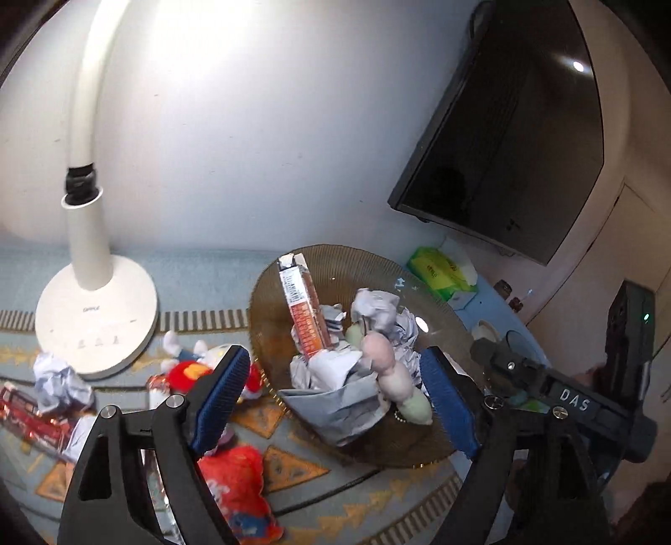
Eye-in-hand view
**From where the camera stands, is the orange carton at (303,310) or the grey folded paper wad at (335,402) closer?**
the grey folded paper wad

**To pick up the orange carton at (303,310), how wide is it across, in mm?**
27 millimetres

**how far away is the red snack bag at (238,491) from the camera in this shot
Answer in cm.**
12.6 centimetres

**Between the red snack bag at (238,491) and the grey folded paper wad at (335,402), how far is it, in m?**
0.101 metres

